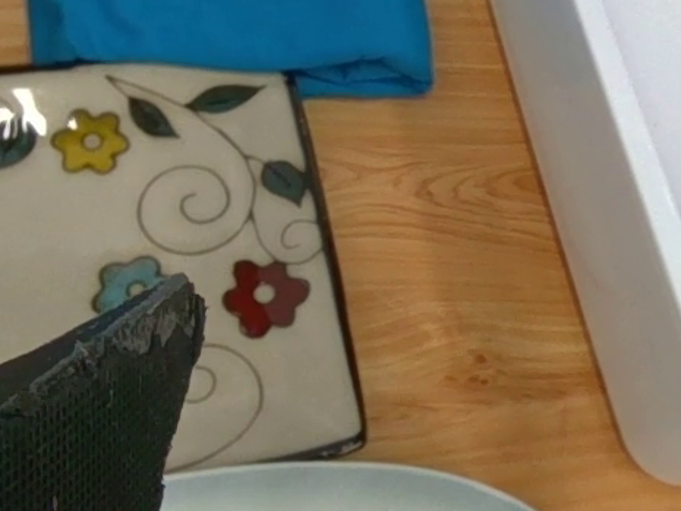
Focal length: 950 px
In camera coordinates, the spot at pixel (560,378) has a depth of 19 inches.
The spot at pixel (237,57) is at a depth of 20 inches.
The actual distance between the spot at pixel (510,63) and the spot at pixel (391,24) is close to 3 inches.
